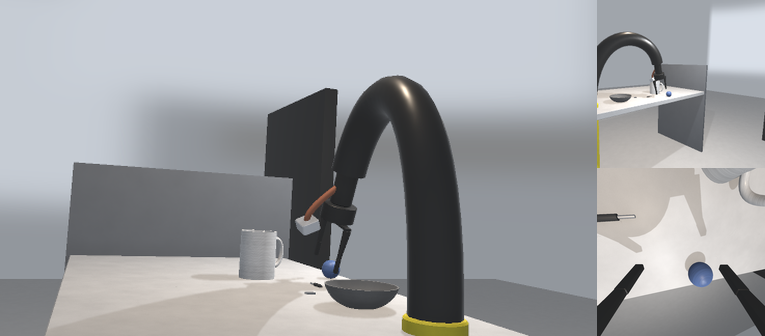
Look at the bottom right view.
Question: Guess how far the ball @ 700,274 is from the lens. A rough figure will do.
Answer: 12 centimetres

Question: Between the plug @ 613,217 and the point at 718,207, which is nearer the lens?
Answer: the plug @ 613,217

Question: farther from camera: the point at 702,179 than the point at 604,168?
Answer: yes

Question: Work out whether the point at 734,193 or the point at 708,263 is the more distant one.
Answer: the point at 708,263

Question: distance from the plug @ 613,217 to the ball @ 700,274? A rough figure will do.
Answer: 13 centimetres

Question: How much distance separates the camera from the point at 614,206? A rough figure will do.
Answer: 8 centimetres

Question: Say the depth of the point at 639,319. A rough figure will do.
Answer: 109 centimetres

